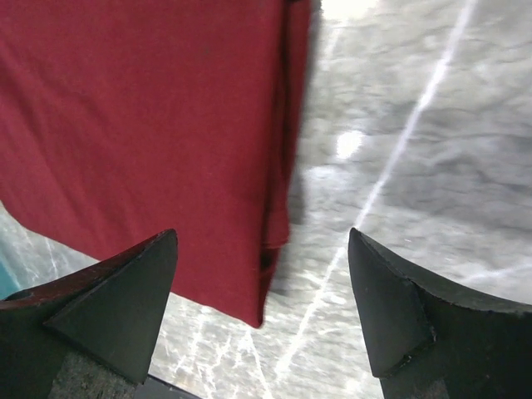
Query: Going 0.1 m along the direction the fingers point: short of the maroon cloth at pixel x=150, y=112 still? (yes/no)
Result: no
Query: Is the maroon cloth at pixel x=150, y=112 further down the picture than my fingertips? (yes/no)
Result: no
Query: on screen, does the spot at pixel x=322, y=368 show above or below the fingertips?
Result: below
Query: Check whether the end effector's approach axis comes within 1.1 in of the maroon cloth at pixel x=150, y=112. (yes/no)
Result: no
